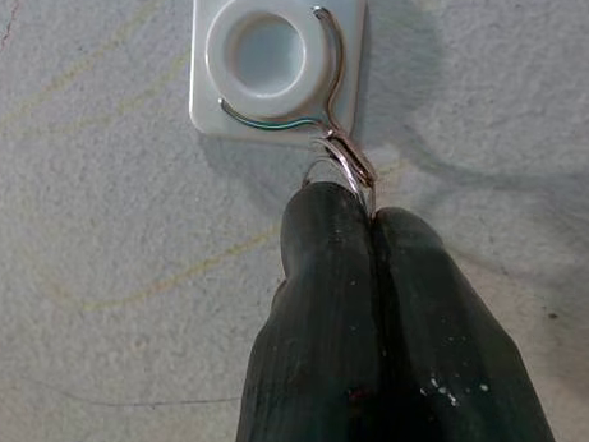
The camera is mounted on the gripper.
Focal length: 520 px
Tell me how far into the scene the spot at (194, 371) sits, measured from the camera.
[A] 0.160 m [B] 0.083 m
[A]
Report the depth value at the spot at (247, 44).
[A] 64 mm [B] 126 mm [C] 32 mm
[B]
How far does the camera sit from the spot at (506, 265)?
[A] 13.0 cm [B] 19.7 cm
[A]
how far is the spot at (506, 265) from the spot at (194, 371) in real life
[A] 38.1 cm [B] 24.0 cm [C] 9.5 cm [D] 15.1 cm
[C]
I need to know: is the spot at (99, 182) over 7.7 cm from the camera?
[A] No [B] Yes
[B]
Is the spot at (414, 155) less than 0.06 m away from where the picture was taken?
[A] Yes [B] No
[B]
